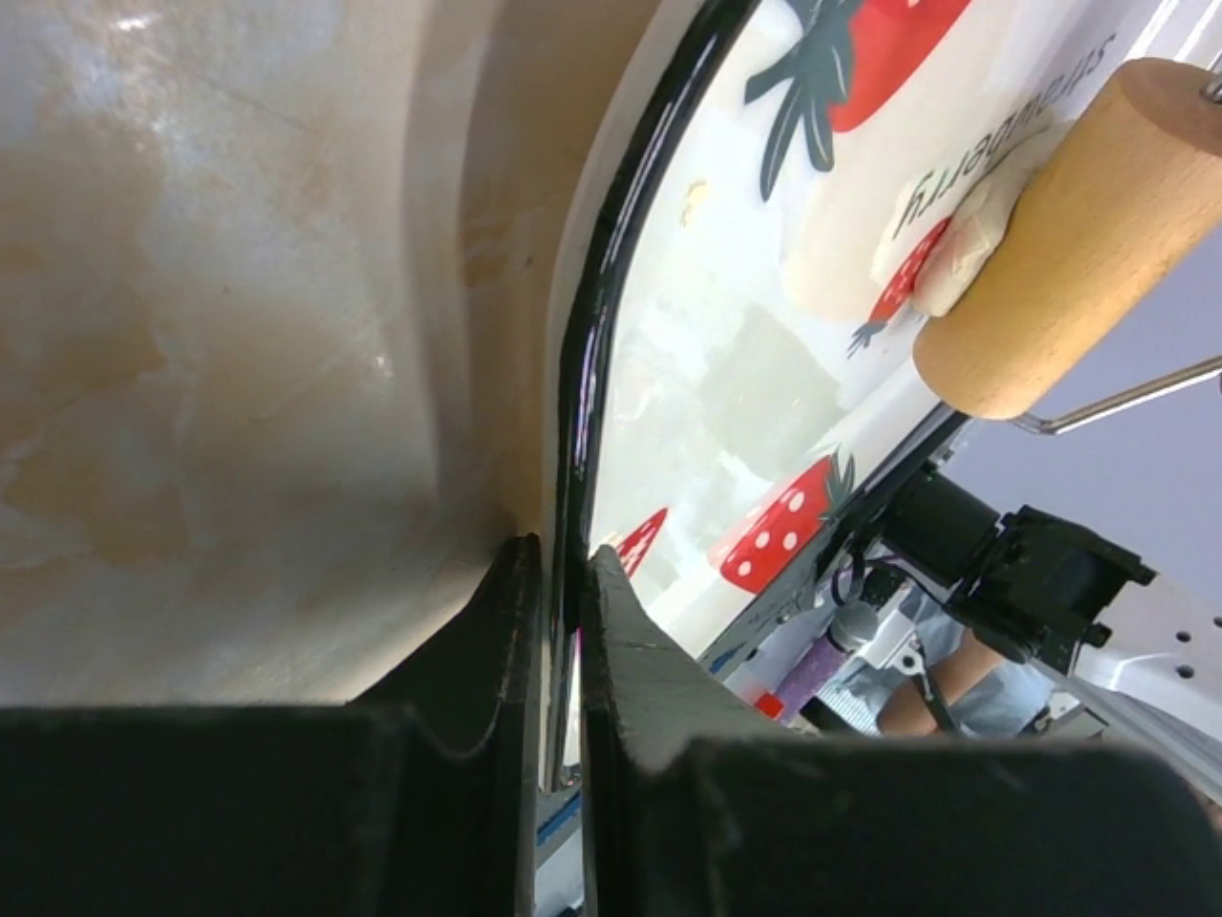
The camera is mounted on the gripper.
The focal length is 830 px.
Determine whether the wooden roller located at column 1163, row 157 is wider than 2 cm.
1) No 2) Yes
2) Yes
